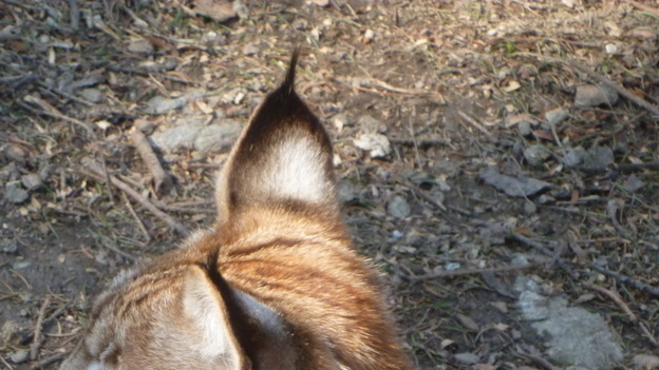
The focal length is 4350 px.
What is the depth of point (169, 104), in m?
3.549
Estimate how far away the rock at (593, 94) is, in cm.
403.2
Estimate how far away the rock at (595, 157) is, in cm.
395.8
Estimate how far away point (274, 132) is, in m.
2.848
